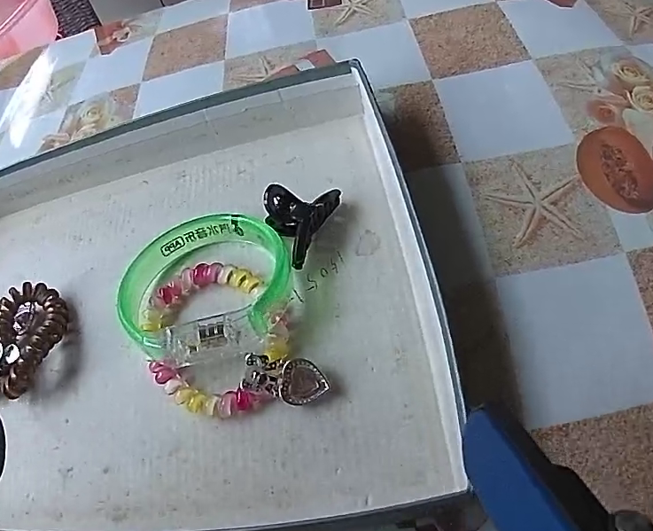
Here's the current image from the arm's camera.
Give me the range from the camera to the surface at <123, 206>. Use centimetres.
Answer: 28.3 cm
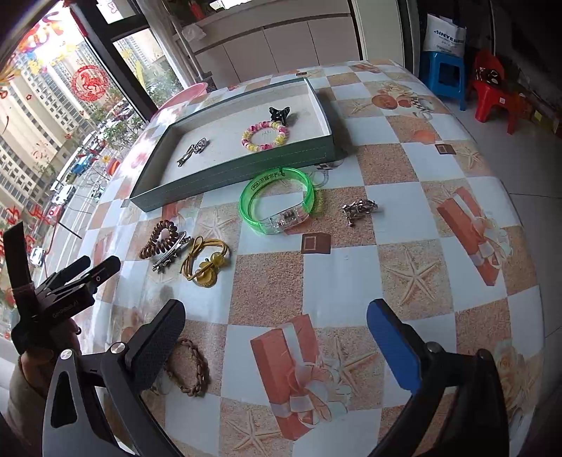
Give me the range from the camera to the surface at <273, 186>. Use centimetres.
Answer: 23.3 cm
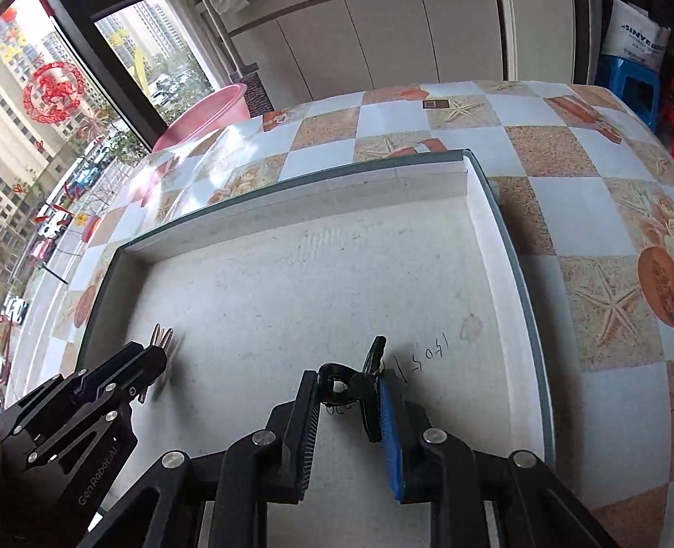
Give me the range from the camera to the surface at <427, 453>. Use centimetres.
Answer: 6.5 cm
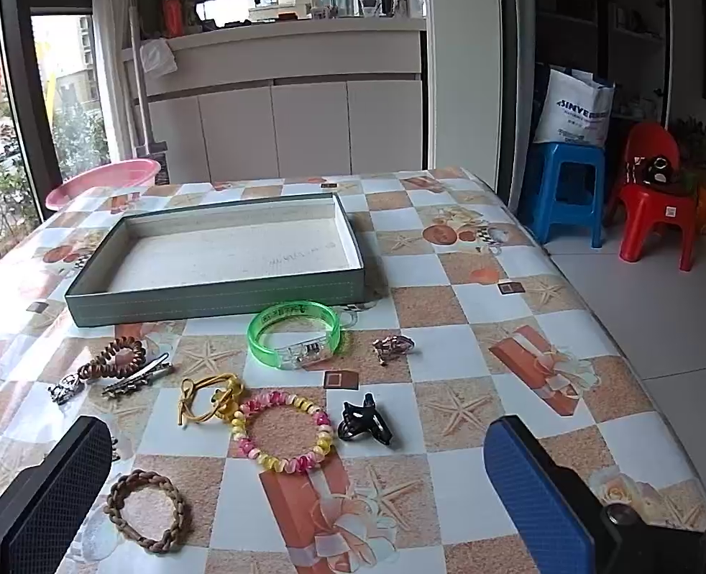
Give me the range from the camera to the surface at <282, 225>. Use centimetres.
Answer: 56.0 cm
